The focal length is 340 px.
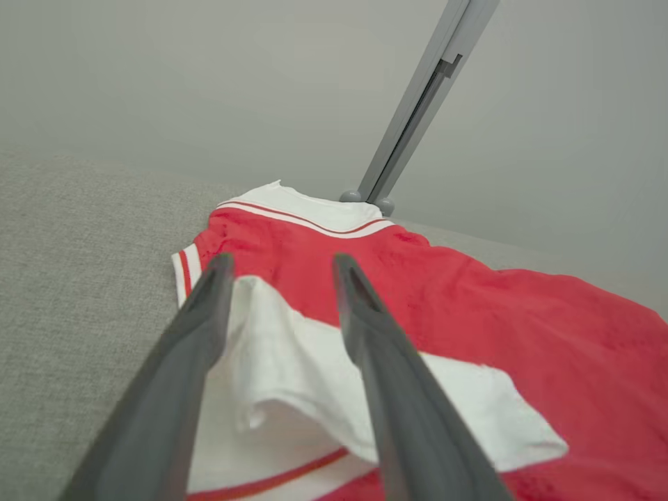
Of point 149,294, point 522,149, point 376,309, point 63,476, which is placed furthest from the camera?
point 522,149

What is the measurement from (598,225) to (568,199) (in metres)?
0.131

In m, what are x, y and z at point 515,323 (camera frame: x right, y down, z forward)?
(0.128, 0.052, 0.256)

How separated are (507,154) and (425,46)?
264 millimetres

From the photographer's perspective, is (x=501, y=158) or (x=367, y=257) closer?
(x=367, y=257)

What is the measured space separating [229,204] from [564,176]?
0.694 meters

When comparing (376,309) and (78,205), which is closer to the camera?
(376,309)

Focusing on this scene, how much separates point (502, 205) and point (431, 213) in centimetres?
14.4

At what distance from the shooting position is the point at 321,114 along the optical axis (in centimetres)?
54.3

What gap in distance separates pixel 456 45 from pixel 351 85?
0.165 metres

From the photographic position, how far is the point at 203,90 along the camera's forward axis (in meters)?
0.489

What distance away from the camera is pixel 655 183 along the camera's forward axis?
2.432 feet

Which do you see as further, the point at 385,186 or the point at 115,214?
the point at 385,186

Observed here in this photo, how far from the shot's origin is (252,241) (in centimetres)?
23.1

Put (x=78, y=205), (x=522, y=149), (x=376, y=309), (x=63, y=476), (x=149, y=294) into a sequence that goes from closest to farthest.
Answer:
(x=376, y=309) < (x=63, y=476) < (x=149, y=294) < (x=78, y=205) < (x=522, y=149)

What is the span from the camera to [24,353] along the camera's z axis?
0.433ft

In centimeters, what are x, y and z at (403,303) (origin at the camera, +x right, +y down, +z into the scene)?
(4.7, 3.7, 24.3)

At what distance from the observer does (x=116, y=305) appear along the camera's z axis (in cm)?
16.6

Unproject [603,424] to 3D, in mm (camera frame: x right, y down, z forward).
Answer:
(161, 104, 217)

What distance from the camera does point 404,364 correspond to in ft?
0.239

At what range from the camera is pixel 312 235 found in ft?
0.870

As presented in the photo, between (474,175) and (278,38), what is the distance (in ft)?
1.412

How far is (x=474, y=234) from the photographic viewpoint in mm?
767
